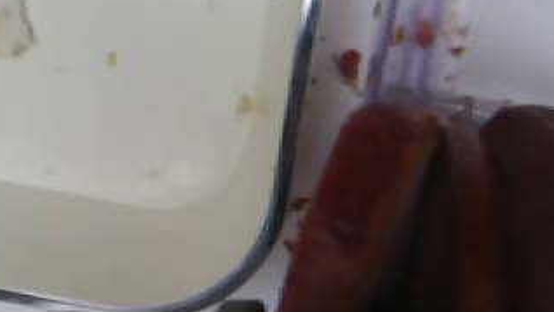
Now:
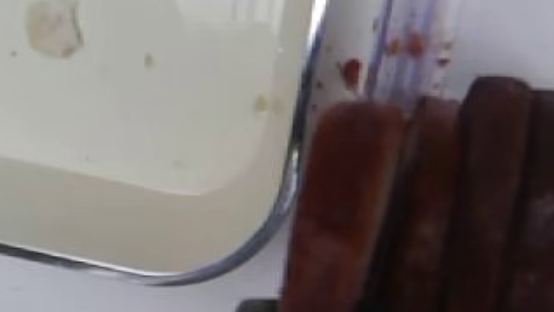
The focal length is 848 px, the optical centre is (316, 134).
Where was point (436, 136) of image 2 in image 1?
[461, 161]
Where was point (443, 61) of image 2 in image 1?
[457, 50]
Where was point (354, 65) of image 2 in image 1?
[353, 56]
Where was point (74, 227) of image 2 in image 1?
[35, 254]
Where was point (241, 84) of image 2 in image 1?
[222, 82]
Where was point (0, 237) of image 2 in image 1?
out of view
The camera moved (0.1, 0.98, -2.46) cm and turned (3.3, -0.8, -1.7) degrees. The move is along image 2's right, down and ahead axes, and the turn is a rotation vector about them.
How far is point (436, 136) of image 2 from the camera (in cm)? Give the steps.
In image 1: (461, 161)
Lens distortion: small
With the camera's turn undone = (461, 161) rotated by (-3.3, 0.8, 1.7) degrees = (472, 215)
Disparity in y = 215 - 136 = 79 px
Pixels from centre = 215 - 134 = 81 px
Depth = (focal length * move down - pixels from centre * move ahead) / disparity = (848 * 0.98 - 81 * (-2.46)) / 79 = (831.04 - (-199.26)) / 79 = 1030.3 / 79 = 13.0 cm
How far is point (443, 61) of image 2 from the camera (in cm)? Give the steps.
In image 1: (457, 50)
Lens distortion: small
With the camera's turn undone = (457, 50) rotated by (-3.3, 0.8, 1.7) degrees = (470, 103)
Disparity in y = 103 - 61 = 42 px
Pixels from centre = 103 - 134 = -31 px
Depth = (focal length * move down - pixels from centre * move ahead) / disparity = (848 * 0.98 - (-31) * (-2.46)) / 42 = (831.04 - 76.26) / 42 = 754.78 / 42 = 18.0 cm
